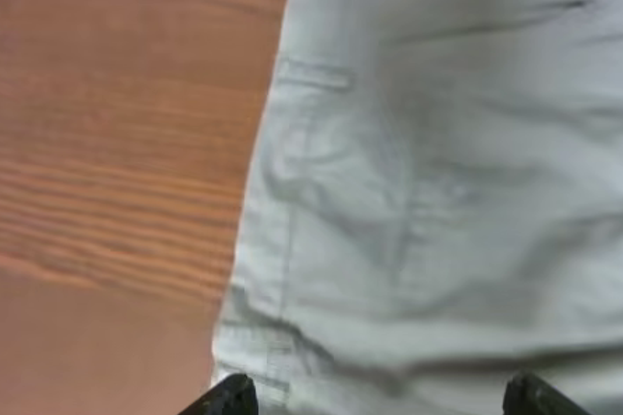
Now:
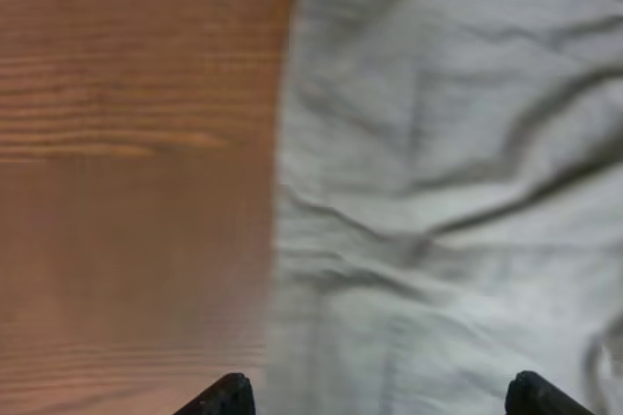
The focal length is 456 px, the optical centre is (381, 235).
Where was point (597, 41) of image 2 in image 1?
out of view
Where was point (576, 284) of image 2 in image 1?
out of view
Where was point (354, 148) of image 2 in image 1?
[574, 389]
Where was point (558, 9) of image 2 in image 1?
out of view
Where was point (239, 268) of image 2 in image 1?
out of view
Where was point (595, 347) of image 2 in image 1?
out of view
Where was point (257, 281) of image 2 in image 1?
out of view
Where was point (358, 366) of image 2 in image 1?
out of view
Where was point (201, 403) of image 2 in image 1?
on the gripper
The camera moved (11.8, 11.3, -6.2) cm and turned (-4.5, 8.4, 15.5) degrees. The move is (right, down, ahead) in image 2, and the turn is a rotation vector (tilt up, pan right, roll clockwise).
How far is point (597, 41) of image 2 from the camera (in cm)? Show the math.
Same point in image 1: out of view, so can't triangulate
Depth ≈ 38.1 cm
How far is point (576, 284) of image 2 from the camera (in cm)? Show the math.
Same point in image 1: out of view, so can't triangulate
Depth ≈ 38.9 cm
